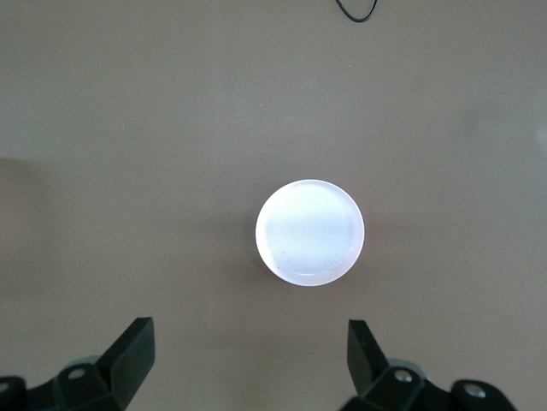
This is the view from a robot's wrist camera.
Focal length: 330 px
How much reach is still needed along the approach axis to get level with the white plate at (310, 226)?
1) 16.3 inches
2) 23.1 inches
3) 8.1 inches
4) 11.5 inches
1)
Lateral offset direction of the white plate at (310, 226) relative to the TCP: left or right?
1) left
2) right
2)
